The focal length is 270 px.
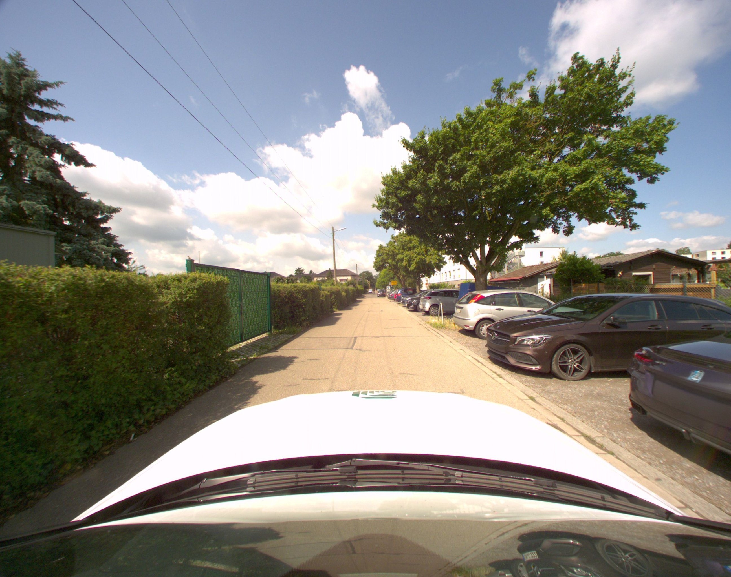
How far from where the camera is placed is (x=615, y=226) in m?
8.74

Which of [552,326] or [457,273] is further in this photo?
[457,273]

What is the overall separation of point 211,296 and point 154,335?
1.13 m

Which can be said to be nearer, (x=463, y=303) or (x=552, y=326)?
(x=552, y=326)

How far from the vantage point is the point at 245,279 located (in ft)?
26.0

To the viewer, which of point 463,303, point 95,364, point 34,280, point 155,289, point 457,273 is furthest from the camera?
point 457,273

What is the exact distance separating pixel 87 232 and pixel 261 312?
12717 mm

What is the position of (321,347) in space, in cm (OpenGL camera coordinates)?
(-129, -159, -725)

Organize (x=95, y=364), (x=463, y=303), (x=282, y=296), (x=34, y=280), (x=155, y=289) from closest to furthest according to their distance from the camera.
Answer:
(x=34, y=280)
(x=95, y=364)
(x=155, y=289)
(x=463, y=303)
(x=282, y=296)

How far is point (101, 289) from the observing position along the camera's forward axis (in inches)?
109

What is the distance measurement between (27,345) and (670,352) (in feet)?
18.0

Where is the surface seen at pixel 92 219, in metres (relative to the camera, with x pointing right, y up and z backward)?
(-14.83, 3.56, -14.55)

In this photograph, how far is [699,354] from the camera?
7.56 feet

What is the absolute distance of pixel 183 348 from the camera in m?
4.39

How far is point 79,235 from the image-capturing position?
44.2ft

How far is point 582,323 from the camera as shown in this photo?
463 cm

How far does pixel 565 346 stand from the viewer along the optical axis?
179 inches

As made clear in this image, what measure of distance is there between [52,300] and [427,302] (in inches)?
559

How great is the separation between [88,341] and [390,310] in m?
17.4

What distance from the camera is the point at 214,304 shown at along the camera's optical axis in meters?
4.84

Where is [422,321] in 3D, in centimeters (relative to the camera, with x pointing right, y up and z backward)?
(239, -157, -1267)

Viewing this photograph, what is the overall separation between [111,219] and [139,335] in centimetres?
1691

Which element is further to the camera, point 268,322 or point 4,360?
point 268,322
